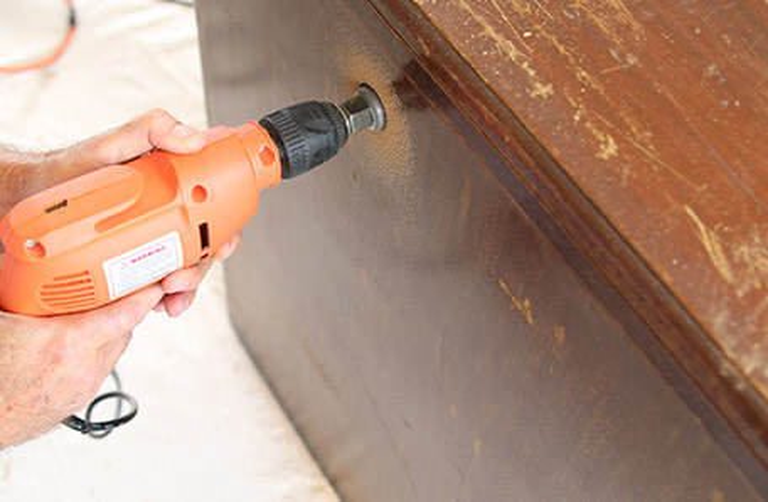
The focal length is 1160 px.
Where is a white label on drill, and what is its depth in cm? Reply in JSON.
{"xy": [144, 265], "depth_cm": 80.9}
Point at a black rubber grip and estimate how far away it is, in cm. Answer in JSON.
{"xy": [305, 135], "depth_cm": 80.6}
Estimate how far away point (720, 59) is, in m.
0.713
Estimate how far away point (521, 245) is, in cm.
71.8
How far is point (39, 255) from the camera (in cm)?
78.5
